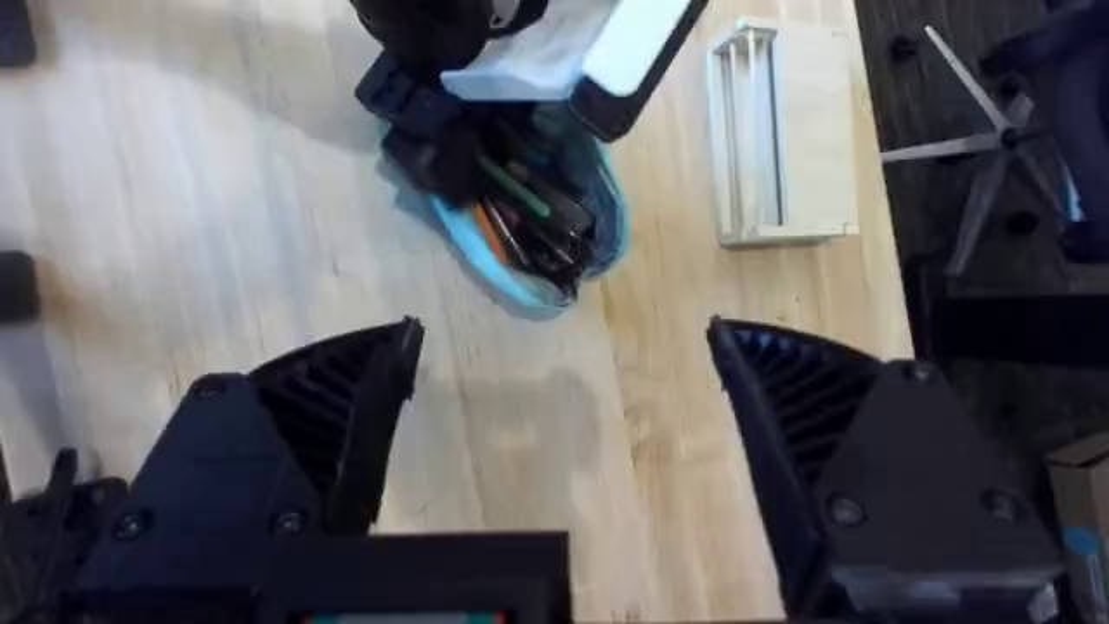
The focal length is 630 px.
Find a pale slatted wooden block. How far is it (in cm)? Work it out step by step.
Position in the image: (782, 129)
Edges: (707, 133), (851, 129)
Size in pixels = sqrt((851 - 707)^2 + (133 - 129)^2) = 144 px
Physical size ≈ 12.2 cm
Distance = focal length * physical size / size in pixels = 630 * 12.2 / 144 = 53.4 cm
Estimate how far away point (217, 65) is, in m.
0.49
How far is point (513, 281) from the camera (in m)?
0.50
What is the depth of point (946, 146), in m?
1.41
